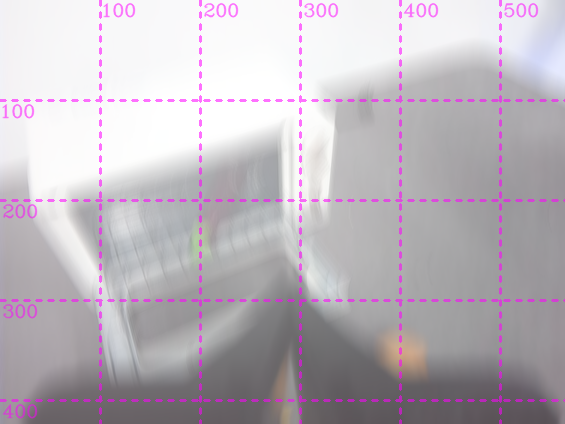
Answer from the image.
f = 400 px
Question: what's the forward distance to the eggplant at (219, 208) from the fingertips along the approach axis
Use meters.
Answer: 0.391

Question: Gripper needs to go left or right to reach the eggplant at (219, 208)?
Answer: left

